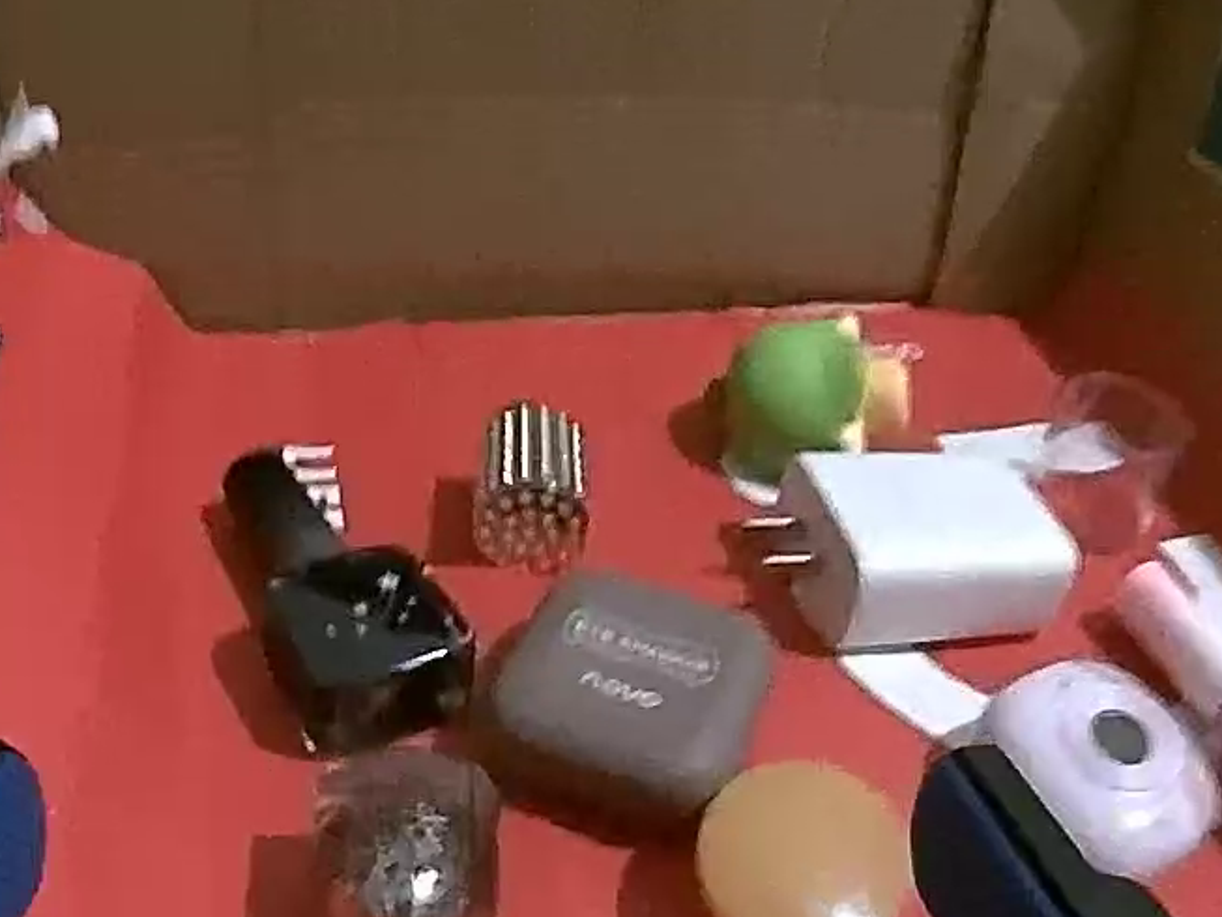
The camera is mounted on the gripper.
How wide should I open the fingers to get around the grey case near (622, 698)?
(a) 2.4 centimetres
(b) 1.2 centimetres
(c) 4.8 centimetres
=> (c)
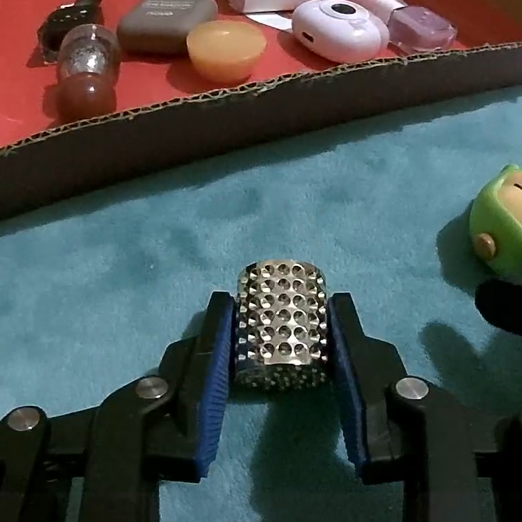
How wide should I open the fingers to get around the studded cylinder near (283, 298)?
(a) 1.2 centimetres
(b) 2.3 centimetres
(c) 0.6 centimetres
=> (b)
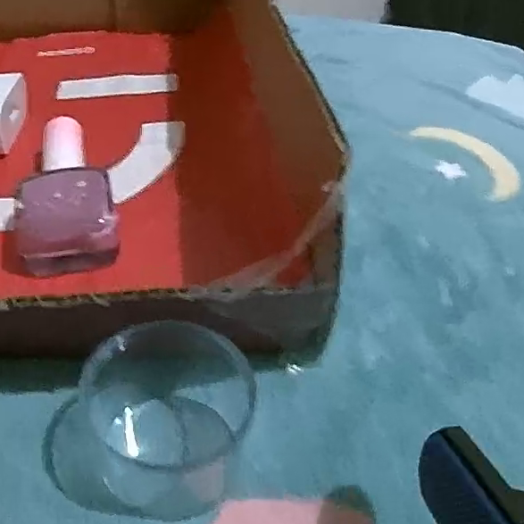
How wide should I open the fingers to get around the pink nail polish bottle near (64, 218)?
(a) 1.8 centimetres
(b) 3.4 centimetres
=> (b)
